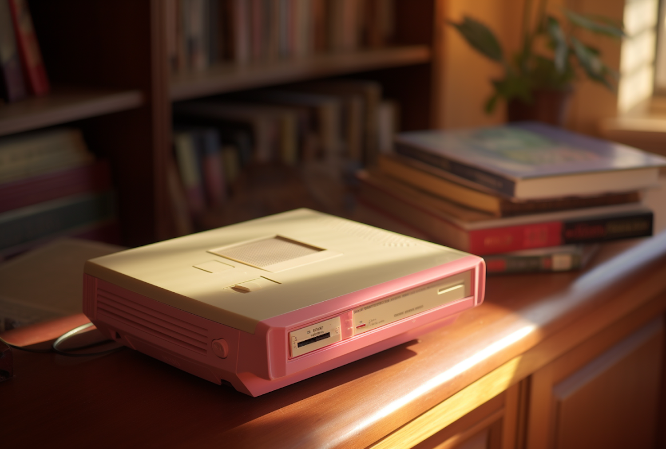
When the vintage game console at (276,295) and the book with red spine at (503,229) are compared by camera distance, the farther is the book with red spine.
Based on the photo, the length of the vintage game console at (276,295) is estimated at 13.8in.
